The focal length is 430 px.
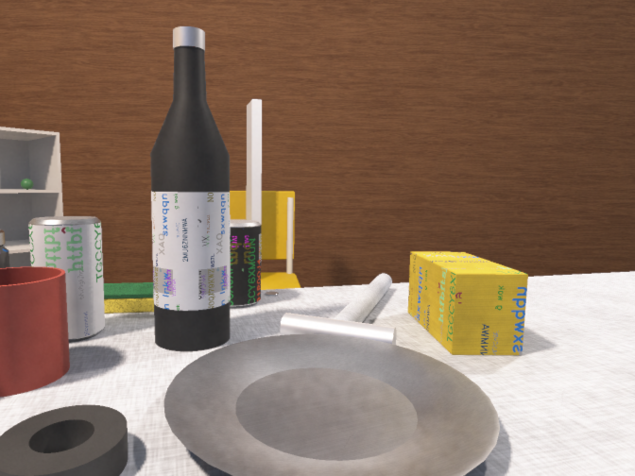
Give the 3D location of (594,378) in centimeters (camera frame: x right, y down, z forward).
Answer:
(22.9, 11.7, 37.8)

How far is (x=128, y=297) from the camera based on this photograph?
1.656 ft

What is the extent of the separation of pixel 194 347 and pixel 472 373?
248 millimetres

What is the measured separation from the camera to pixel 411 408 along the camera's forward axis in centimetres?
30.3

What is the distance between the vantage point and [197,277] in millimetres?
389

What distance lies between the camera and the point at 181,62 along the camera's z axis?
387mm

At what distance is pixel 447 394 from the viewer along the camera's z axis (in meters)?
0.31

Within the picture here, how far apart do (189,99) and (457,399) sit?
13.09 inches

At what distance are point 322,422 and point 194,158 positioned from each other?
0.799ft

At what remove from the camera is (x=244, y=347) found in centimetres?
37.0

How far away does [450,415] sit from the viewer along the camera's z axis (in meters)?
0.28

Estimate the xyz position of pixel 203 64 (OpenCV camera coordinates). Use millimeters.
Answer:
(-109, -165, 399)

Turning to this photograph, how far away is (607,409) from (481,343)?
0.11 metres

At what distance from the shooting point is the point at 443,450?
24.2 cm

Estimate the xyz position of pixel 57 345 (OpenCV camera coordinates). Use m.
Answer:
(-0.207, 0.085, 0.323)

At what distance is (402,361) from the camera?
36.2 cm

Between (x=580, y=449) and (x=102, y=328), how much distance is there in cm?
41.6
